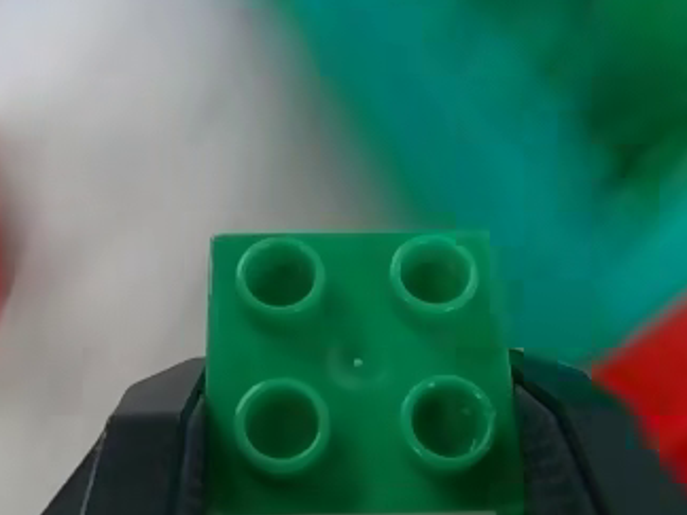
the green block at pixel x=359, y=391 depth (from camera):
8.6 cm.
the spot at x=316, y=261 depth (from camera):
9.1 cm.
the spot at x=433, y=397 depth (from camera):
8.5 cm.
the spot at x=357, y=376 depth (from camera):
8.7 cm.
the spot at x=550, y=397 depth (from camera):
8.1 cm.
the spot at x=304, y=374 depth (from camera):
8.7 cm.
